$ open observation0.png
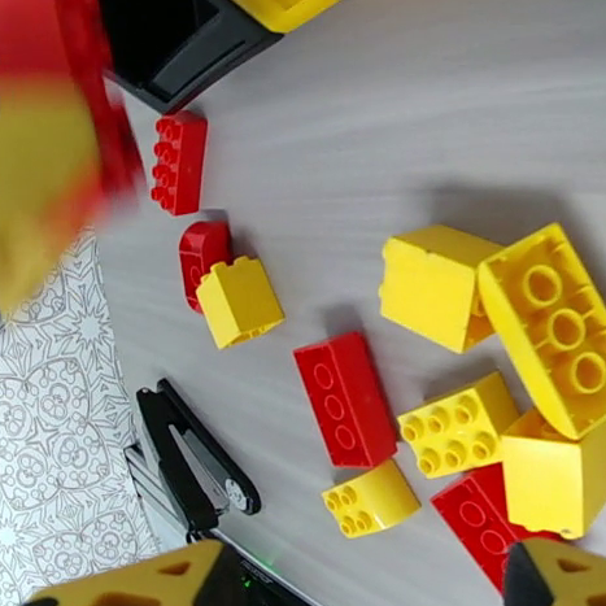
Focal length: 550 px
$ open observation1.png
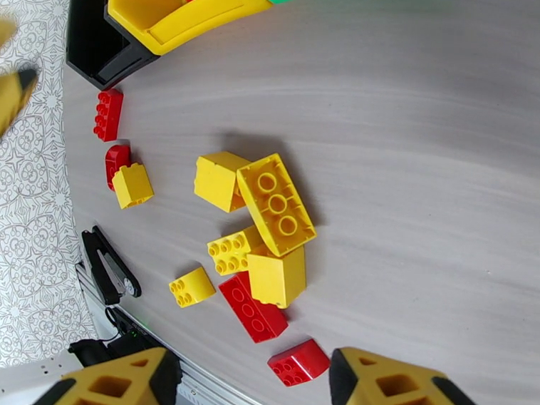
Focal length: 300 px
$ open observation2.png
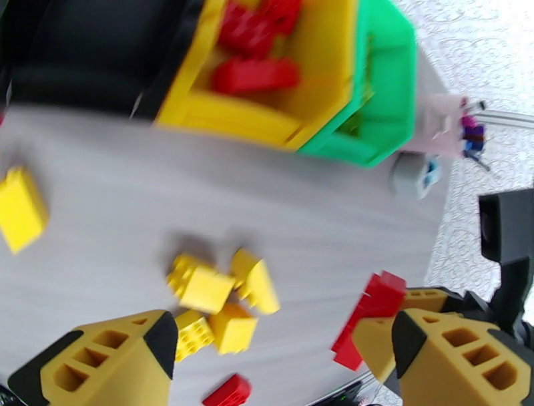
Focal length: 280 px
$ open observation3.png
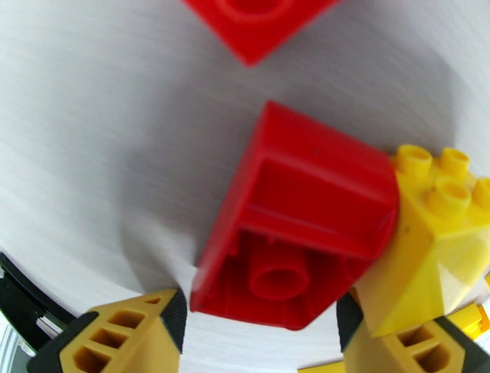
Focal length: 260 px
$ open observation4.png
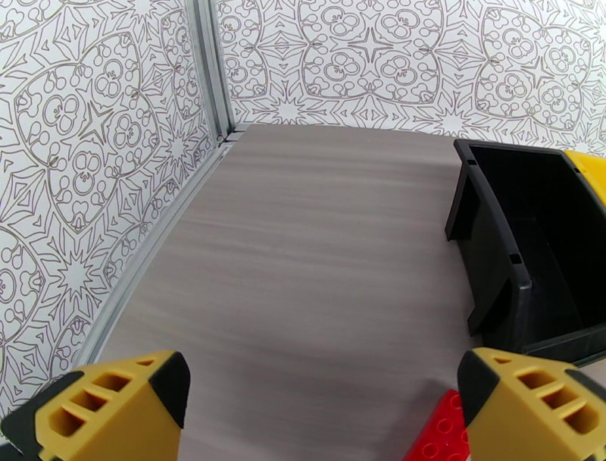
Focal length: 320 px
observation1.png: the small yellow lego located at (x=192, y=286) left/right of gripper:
Left.
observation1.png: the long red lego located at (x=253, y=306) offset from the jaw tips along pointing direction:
12.8 cm.
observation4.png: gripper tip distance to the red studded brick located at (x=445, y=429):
10.1 cm.
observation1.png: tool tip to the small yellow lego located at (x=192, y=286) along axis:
17.5 cm.
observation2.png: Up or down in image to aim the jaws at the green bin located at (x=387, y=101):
Up.
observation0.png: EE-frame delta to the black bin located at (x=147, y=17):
Left by 14.2 cm, then up by 11.1 cm, then forward by 26.0 cm.
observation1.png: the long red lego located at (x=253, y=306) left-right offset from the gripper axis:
Left by 0.6 cm.
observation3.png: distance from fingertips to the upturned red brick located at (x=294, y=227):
6.3 cm.
